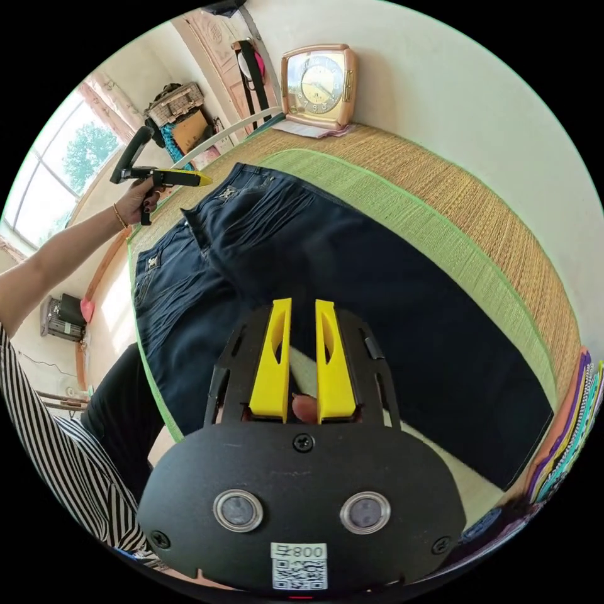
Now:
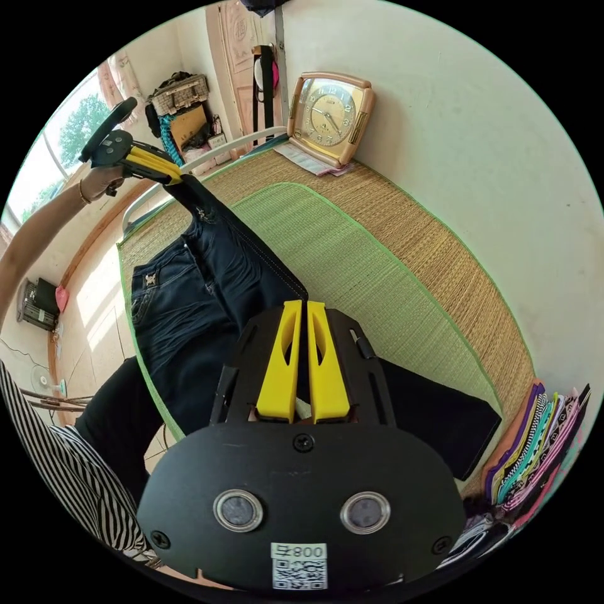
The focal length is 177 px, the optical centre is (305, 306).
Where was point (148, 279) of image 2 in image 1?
[151, 262]
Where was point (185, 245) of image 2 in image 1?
[186, 223]
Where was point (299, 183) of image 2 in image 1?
[299, 148]
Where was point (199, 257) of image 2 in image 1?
[197, 228]
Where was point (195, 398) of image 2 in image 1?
[188, 379]
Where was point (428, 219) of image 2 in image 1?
[444, 164]
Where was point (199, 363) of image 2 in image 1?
[192, 337]
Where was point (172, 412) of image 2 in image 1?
[165, 396]
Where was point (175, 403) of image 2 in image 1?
[168, 385]
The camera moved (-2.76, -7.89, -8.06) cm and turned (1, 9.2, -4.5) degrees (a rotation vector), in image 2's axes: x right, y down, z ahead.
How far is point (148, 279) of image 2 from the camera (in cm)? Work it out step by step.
Match in image 1: (151, 262)
Lens distortion: too large to triangulate
Depth by eye ≈ 38.9 cm
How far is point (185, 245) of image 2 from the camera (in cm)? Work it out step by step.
Match in image 1: (186, 223)
Lens distortion: too large to triangulate
Depth by eye ≈ 41.7 cm
